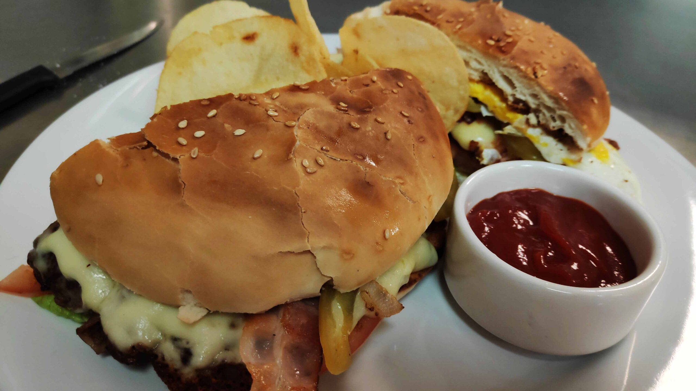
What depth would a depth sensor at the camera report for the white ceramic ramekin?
147 mm
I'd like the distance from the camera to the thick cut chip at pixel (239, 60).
192 mm
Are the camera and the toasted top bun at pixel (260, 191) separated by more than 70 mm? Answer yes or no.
yes
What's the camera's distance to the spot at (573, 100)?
209 mm
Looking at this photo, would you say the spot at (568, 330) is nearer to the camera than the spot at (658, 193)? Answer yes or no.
yes
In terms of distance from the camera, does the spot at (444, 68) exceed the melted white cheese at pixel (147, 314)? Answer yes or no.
yes
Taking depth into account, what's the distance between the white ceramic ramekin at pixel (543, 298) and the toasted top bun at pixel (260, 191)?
88 mm
